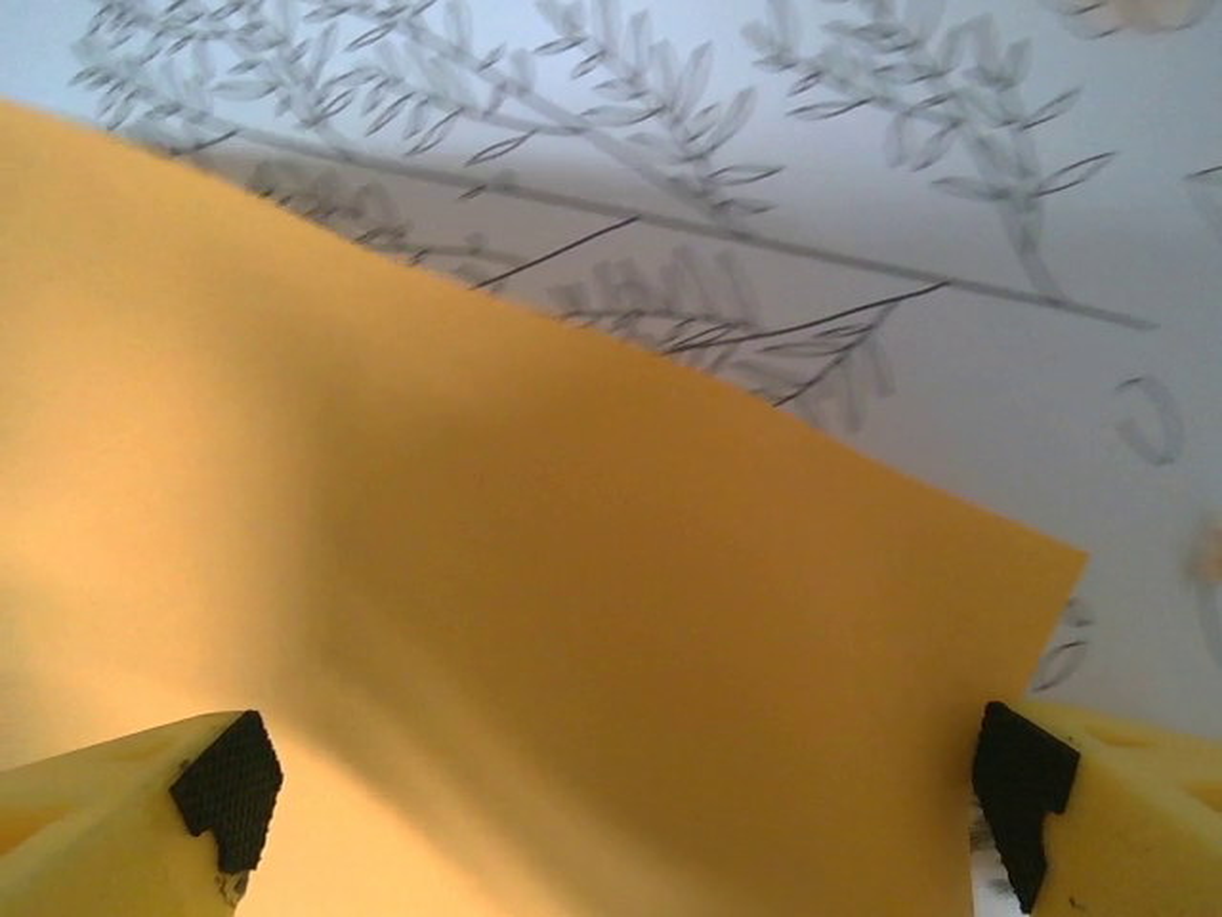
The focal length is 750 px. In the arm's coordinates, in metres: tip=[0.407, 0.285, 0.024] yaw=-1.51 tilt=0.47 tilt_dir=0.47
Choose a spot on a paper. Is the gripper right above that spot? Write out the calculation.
Paper: pixel (697, 669)
Going straight down, the gripper lands at: (637, 718)
Error right in the picture ≈ 0.008 m
Error up in the picture ≈ 0.007 m
Picture right, in the arm's axes = (cos(yaw), sin(yaw)) = (cos(-1.51), sin(-1.51)) = (0.061, -0.998)
Picture up, in the arm's axes = (-sin(yaw), cos(yaw)) = (0.998, 0.061)
Move = error right * picture right + error up * picture up = 0.008 * (0.061, -0.998) + 0.007 * (0.998, 0.061) = (0.007, -0.008) m
New position = tip + move = (0.407, 0.285) + (0.007, -0.008) = (0.414, 0.277) m
Length of the move = sqrt(0.007^2 + (-0.008)^2) = 0.011 m
Lined up (within 0.02 m)? 0.011 < 0.02, so yes
